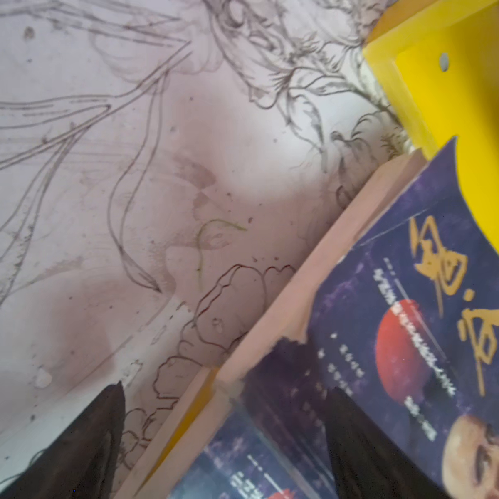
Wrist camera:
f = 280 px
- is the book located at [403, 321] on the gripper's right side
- Yes.
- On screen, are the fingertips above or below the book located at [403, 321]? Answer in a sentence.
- In the photo, the fingertips are below the book located at [403, 321].
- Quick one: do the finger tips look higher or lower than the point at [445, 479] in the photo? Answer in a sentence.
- The finger tips are higher in the photo.
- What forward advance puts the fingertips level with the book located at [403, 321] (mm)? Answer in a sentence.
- Looking down the gripper's axis, the fingertips are behind the book located at [403, 321] by 29 mm.
